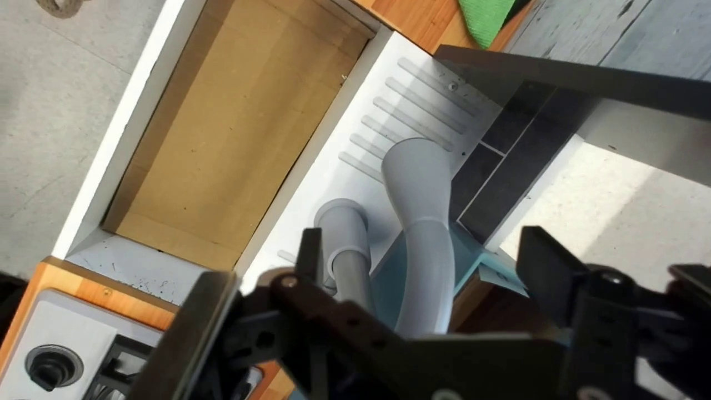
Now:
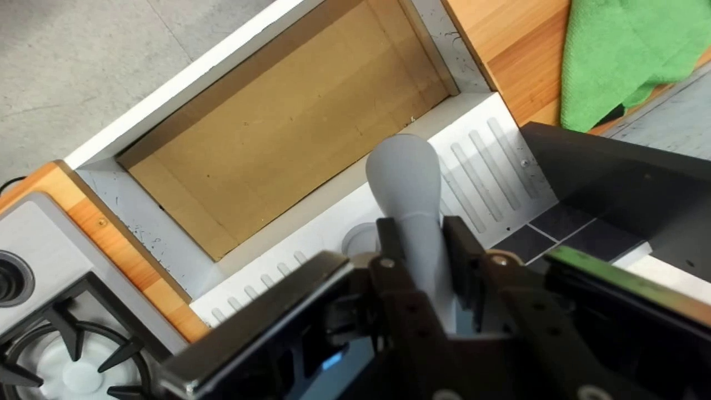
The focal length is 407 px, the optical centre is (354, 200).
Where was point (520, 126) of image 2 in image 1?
[432, 54]
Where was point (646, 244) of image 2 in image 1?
[576, 136]
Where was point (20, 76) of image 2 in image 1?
[18, 165]
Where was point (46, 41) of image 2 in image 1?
[21, 125]
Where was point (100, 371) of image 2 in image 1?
out of view
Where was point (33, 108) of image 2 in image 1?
[43, 187]
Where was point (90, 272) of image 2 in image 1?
[117, 335]
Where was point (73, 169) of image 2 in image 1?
[63, 258]
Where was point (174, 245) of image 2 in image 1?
[182, 279]
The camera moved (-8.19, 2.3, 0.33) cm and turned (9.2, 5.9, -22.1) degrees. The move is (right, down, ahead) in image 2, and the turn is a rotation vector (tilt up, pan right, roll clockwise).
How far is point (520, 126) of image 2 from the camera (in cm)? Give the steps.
Match in image 1: (432, 54)
Lens distortion: small
Without the rotation = (432, 54) rotated by (-9.2, -5.9, 22.1) degrees = (422, 154)
Disparity in x = 422 − 520 = -98 px
Pixels from centre = 422 − 354 = 68 px
Depth = (focal length × move right − pixels from centre × move ahead) ÷ disparity = (407 × (-8.19) − 68 × 0.33) ÷ (-98) = (-3333.33 − 22.44) ÷ (-98) = -3355.77 ÷ (-98) = 34.2 cm
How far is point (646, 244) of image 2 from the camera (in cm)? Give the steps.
Match in image 1: (576, 136)
Lens distortion: small
Without the rotation = (576, 136) rotated by (-9.2, -5.9, 22.1) degrees = (521, 278)
Disparity in x = 521 − 646 = -125 px
Pixels from centre = 521 − 354 = 167 px
Depth = (focal length × move right − pixels from centre × move ahead) ÷ disparity = (407 × (-8.19) − 167 × 0.33) ÷ (-125) = (-3333.33 − 55.11) ÷ (-125) = -3388.44 ÷ (-125) = 27.1 cm
